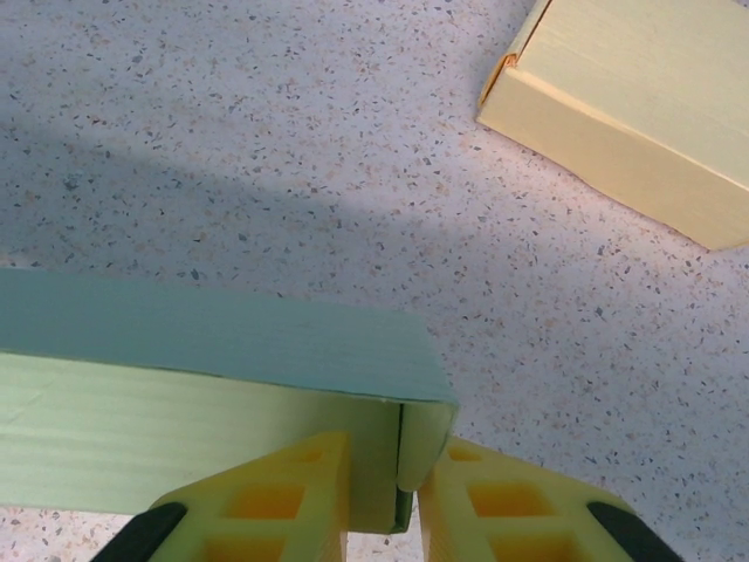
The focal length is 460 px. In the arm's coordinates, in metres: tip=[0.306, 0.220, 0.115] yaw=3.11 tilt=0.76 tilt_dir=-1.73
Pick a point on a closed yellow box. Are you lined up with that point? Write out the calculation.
Closed yellow box: pixel (644, 105)
Where the gripper would land if lowered vertically: (383, 455)
Offset right in the picture ≈ 0.128 m
Offset up in the picture ≈ 0.142 m
Picture right, in the arm's axes = (cos(yaw), sin(yaw)) = (cos(3.11), sin(3.11)) = (-1.000, 0.032)
Picture up, in the arm's axes = (-sin(yaw), cos(yaw)) = (-0.032, -1.000)
Move = offset right × picture right + offset up × picture up = 0.128 × (-1.000, 0.032) + 0.142 × (-0.032, -1.000) = (-0.133, -0.138) m
Target = tip + move = (0.306, 0.220) + (-0.133, -0.138) = (0.173, 0.082) m
Distance to move = √((-0.133)² + (-0.138)²) = 0.192 m
Lined up (within 0.02 m)? 0.192 ≥ 0.02, so no
